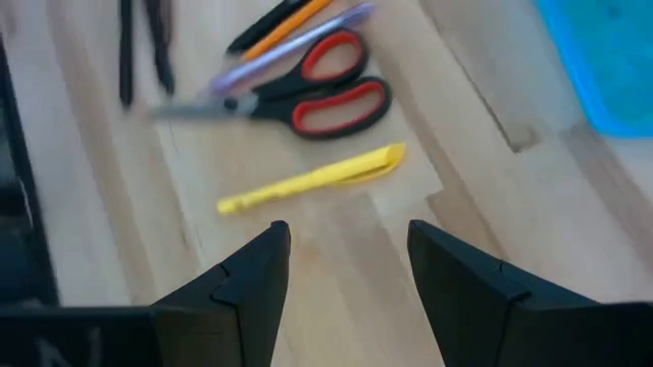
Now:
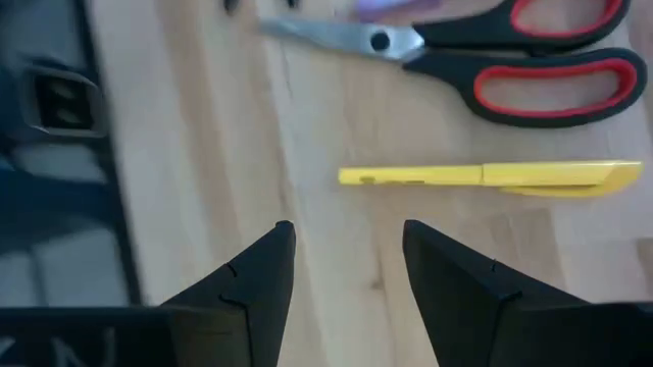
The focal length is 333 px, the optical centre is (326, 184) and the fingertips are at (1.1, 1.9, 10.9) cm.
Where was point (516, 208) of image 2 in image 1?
[346, 198]
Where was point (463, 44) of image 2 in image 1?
[281, 94]
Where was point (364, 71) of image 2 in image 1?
[226, 128]
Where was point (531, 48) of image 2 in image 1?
[322, 88]
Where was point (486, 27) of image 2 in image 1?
[293, 80]
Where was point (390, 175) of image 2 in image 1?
[253, 197]
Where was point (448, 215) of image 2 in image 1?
[302, 216]
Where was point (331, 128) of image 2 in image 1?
[210, 174]
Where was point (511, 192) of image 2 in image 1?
[338, 186]
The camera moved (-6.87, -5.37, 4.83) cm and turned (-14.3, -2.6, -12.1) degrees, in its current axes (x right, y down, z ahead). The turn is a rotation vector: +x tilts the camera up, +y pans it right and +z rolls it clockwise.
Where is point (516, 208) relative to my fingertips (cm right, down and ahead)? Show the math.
Match in image 1: (346, 198)
Lens distortion: small
With the camera's turn undone = (346, 198) rotated by (14.3, 2.6, 12.1) degrees = (367, 120)
Shift in x = 367 - 516 = -149 px
Pixels from centre = 367 - 326 = 41 px
Depth = (focal length * move right - pixels from centre * move ahead) / shift = (333 * (-6.87) - 41 * 4.83) / (-149) = (-2287.71 - 198.03) / (-149) = -2485.74 / (-149) = 16.7 cm
Right of the camera = (x - centre x) * depth / focal length = (516 - 326) * 16.7 / 333 = 9.5 cm
Down from the camera = (y - centre y) * depth / focal length = (208 - 184) * 16.7 / 333 = 1.2 cm
Offset = (right, down, depth) - fingertips = (9.5, 1.2, 16.7) - (1.1, 1.9, 10.9) = (8.4, -0.7, 5.8) cm
Between the fingers? no
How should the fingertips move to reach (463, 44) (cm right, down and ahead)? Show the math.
Match in image 1: (281, 94)
Lens distortion: small
With the camera's turn undone = (281, 94) rotated by (14.3, 2.6, 12.1) degrees = (323, -10)
Shift in x = 323 - 463 = -140 px
Pixels from centre = 323 - 326 = -3 px
Depth = (focal length * move right - pixels from centre * move ahead) / shift = (333 * (-6.87) - (-3) * 4.83) / (-140) = (-2287.71 - (-14.49)) / (-140) = -2273.22 / (-140) = 16.2 cm
Right of the camera = (x - centre x) * depth / focal length = (463 - 326) * 16.2 / 333 = 6.7 cm
Down from the camera = (y - centre y) * depth / focal length = (44 - 184) * 16.2 / 333 = -6.8 cm
Offset = (right, down, depth) - fingertips = (6.7, -6.8, 16.2) - (1.1, 1.9, 10.9) = (5.6, -8.7, 5.3) cm
Between the fingers? no
